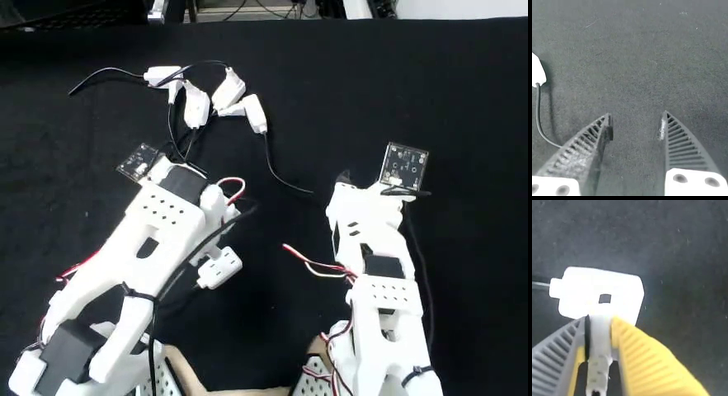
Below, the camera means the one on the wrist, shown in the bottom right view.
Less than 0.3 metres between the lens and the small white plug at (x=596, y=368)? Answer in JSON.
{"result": true}
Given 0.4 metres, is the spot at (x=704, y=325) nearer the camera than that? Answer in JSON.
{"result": true}
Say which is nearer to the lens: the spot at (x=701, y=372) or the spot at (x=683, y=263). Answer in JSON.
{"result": "spot at (x=683, y=263)"}
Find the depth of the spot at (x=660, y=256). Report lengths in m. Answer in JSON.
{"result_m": 0.185}
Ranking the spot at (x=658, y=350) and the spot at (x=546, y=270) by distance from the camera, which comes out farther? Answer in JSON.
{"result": "spot at (x=546, y=270)"}
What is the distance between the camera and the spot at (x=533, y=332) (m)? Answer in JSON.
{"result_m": 0.196}
